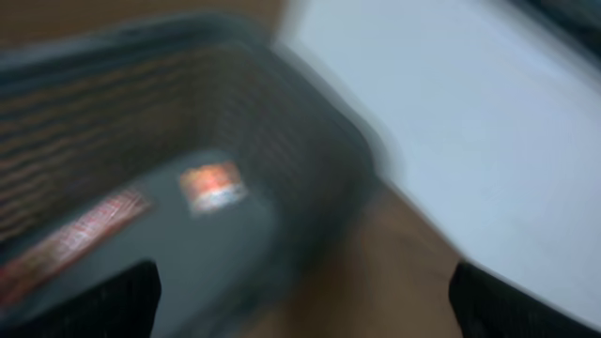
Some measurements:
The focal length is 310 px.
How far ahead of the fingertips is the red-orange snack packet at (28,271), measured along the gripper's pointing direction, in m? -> It's 0.206 metres.
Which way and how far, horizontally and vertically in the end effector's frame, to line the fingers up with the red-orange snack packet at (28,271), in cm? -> It's 33.6 centimetres to the left and 20.4 centimetres down in the gripper's frame.
